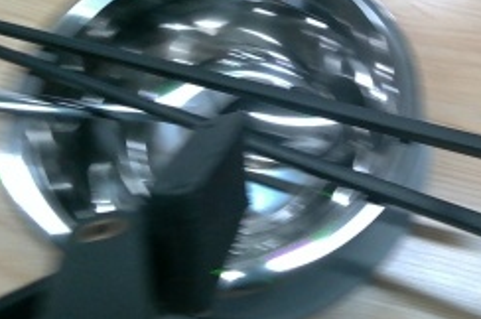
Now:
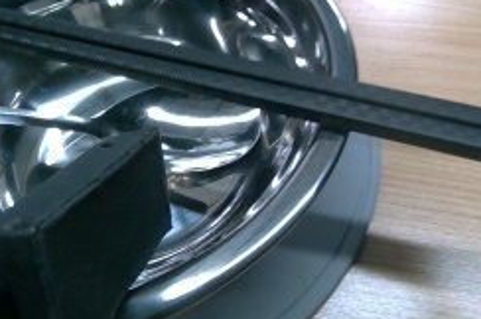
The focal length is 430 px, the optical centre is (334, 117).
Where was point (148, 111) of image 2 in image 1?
[247, 109]
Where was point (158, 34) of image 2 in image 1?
[252, 44]
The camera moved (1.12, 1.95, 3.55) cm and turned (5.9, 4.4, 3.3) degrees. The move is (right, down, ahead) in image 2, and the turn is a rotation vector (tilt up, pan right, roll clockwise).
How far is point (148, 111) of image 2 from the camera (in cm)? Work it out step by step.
Match in image 1: (247, 109)
Lens distortion: small
With the camera's turn undone = (247, 109) rotated by (-5.9, -4.4, -3.3) degrees = (213, 160)
Parallax in x = 213 − 148 = 65 px
Pixels from centre = 213 − 334 = -121 px
Depth = (focal length × move right − pixels from centre × move ahead) ÷ parallax = (430 × 1.12 − (-121) × 3.55) ÷ 65 = (481.6 − (-429.55)) ÷ 65 = 911.15 ÷ 65 = 14.0 cm
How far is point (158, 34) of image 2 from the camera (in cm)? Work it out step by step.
Match in image 1: (252, 44)
Lens distortion: small
With the camera's turn undone = (252, 44) rotated by (-5.9, -4.4, -3.3) degrees = (216, 94)
Parallax in y = 94 − 34 = 60 px
Pixels from centre = 94 − 117 = -23 px
Depth = (focal length × move down − pixels from centre × move ahead) ÷ parallax = (430 × 1.95 − (-23) × 3.55) ÷ 60 = (838.5 − (-81.65)) ÷ 60 = 920.15 ÷ 60 = 15.3 cm
